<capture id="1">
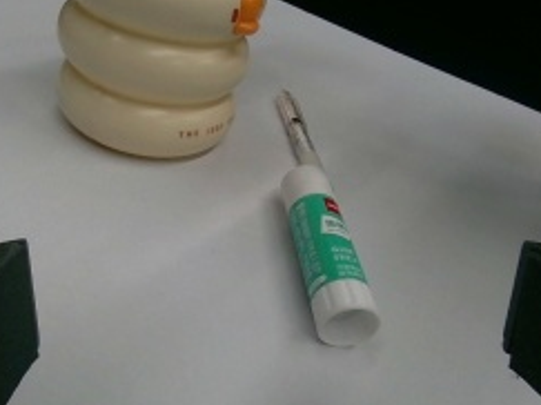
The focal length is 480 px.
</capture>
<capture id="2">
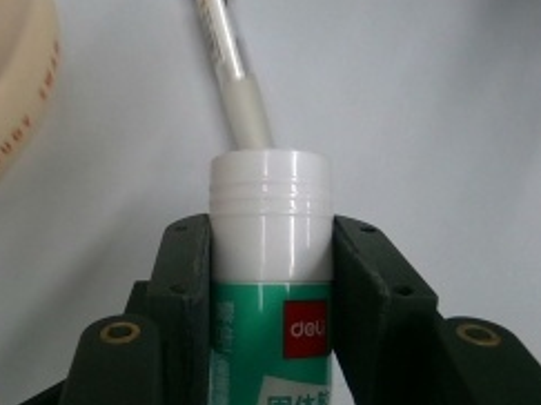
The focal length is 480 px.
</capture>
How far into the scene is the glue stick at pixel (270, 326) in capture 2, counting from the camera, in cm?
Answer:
7.7 centimeters.
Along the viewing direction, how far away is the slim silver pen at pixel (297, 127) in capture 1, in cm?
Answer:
32.8 centimeters.
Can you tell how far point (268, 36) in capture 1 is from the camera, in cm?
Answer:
49.6 centimeters.
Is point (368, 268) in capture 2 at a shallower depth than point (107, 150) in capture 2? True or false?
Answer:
True.
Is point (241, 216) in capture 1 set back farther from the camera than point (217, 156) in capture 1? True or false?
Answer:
False.
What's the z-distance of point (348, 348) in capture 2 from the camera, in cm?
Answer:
8.1 centimeters.
